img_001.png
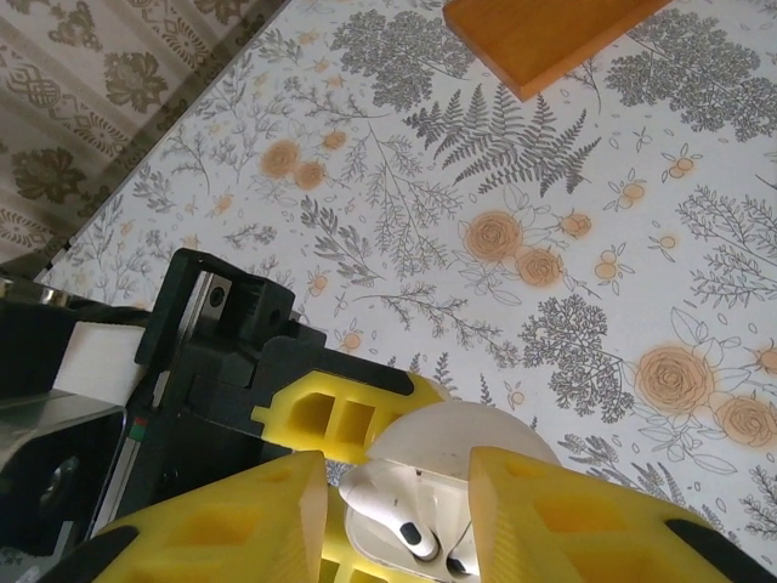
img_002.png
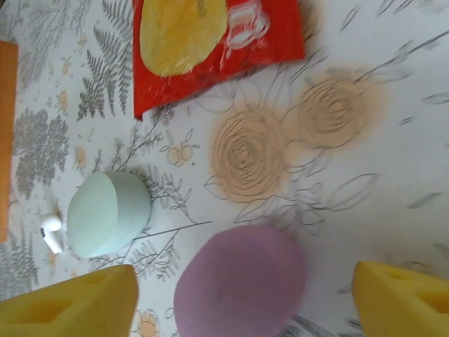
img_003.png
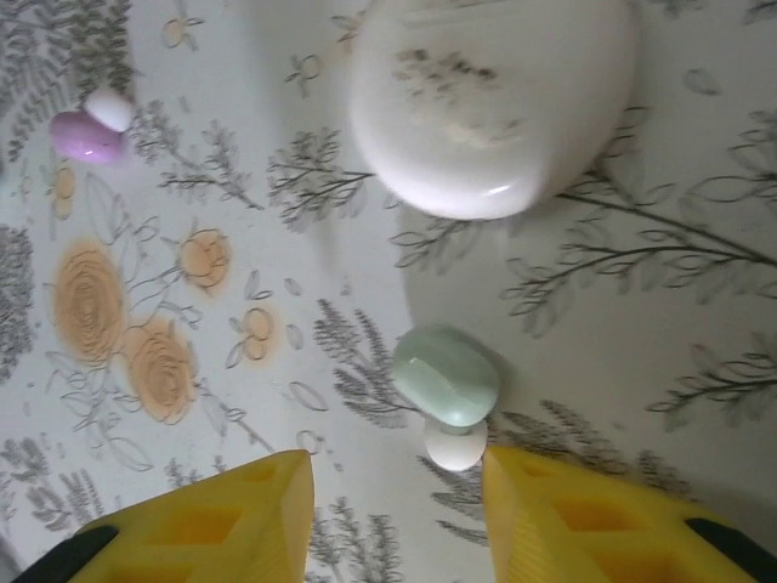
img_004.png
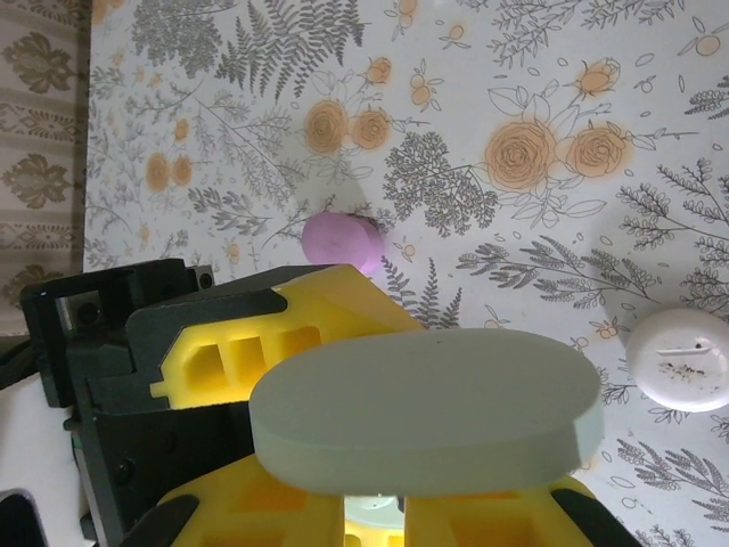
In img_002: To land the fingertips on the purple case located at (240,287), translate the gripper 0.1 in left, 0.3 in down and 0.2 in forward.
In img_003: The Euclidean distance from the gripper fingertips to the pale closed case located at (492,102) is 2.7 in.
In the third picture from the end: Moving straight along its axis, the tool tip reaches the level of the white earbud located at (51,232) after 4.6 in.
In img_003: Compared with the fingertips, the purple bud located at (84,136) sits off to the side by 3.6 in left.
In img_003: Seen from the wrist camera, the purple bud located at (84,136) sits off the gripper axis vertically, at 2.2 in up.
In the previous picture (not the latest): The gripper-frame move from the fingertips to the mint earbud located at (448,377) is 0.4 in right, 0.6 in up and 0.4 in forward.
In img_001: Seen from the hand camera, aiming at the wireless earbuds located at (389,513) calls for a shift down.
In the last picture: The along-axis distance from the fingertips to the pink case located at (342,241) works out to 8.3 in.
